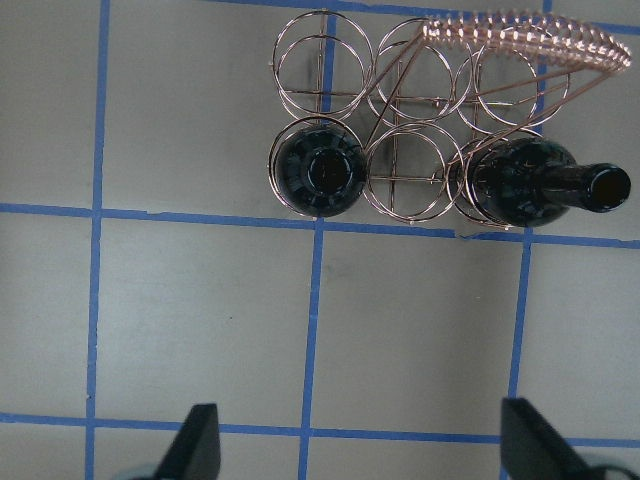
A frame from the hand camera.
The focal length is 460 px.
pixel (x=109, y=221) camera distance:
19.9 in
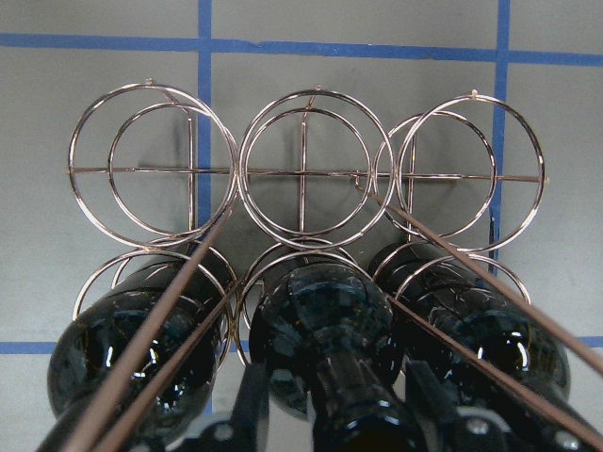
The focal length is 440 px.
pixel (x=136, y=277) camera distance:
9.1 in
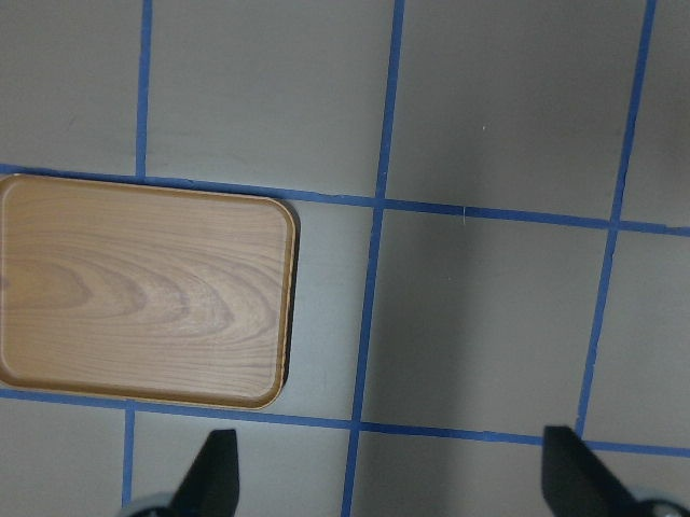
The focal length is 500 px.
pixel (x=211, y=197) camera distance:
19.9 in
